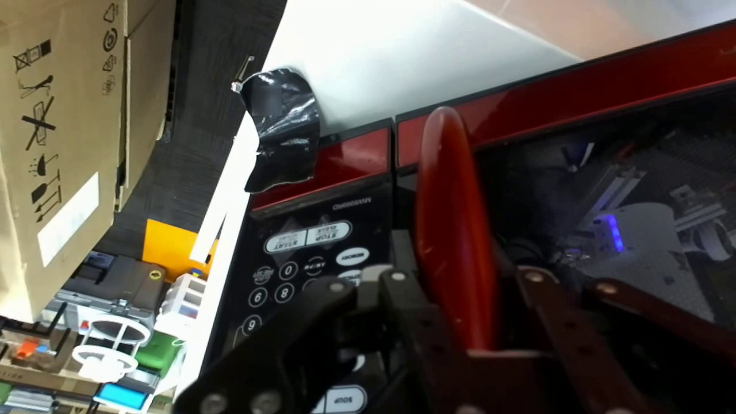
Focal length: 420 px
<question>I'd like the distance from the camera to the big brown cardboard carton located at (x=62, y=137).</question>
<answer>Roughly 77.8 centimetres.</answer>
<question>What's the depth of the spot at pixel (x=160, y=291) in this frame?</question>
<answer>Roughly 206.8 centimetres.</answer>
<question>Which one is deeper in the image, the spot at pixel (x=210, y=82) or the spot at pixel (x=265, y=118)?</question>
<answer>The spot at pixel (x=210, y=82).</answer>
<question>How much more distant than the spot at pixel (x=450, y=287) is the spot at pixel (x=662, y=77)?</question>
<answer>Roughly 3.8 centimetres.</answer>
